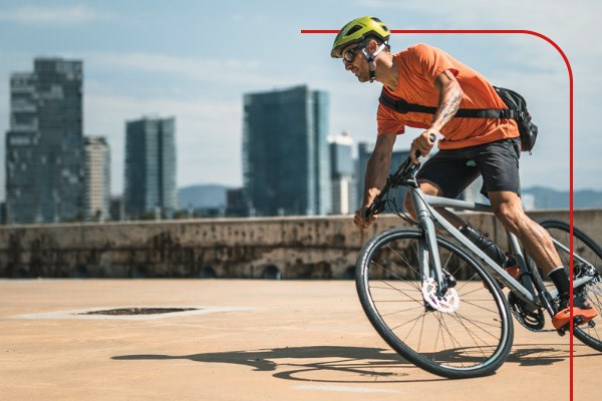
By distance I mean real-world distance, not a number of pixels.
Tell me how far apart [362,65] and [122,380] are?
1975 millimetres

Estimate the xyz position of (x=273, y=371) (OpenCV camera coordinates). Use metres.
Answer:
(-0.13, 0.83, 4.98)

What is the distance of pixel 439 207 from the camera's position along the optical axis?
210 inches

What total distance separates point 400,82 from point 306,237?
9715mm

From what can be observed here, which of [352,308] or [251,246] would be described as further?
[251,246]

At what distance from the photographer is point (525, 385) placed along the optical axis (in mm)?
4477

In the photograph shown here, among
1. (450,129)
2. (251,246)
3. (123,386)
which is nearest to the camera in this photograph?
(123,386)

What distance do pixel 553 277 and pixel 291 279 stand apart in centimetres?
979

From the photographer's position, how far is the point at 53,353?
5883 mm

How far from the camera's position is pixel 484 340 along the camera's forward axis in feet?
19.3

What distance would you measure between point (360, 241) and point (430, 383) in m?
9.84

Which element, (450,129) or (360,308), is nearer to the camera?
(450,129)

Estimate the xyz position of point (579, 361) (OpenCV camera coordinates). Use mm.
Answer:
(1433, 829, 5266)

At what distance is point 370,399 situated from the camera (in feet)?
13.6

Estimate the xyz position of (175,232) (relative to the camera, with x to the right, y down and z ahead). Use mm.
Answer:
(-1994, 500, 16203)

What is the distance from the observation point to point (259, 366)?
16.9ft

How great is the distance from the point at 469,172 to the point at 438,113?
2.41 ft

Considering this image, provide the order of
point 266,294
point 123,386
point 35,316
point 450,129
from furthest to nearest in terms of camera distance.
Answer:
point 266,294 > point 35,316 > point 450,129 > point 123,386

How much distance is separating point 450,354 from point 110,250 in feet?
40.2

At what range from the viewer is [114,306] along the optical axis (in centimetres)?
966

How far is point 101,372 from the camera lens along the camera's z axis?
5035mm

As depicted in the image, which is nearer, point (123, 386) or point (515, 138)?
point (123, 386)

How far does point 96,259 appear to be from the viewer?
678 inches
